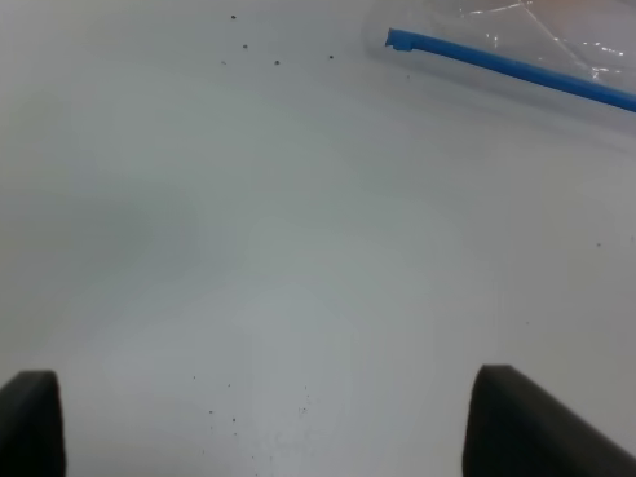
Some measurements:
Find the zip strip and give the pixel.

(508, 66)

